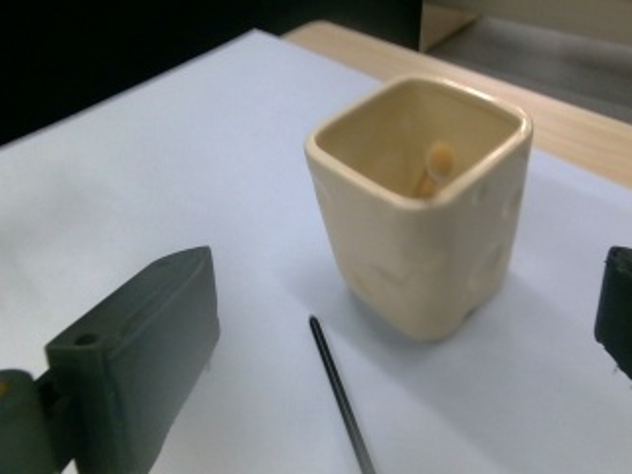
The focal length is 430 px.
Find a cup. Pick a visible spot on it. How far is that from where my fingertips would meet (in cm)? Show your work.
Where the fingertips would meet: at (402, 260), depth ≈ 11.2 cm
Cup: at (423, 206), depth ≈ 15.9 cm
Ahead = object depth − fingertip depth = 15.9 − 11.2 = 4.7 cm
Right of the fingertips ≈ 1.2 cm
Down from the fingertips ≈ -1.7 cm
Straight-line distance = √(ahead² + right² + down²) = √(4.7² + 1.2² + (-1.7)²) = 5.1 cm
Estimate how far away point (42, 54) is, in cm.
74.3
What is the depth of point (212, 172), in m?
0.38
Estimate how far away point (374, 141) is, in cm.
23.2
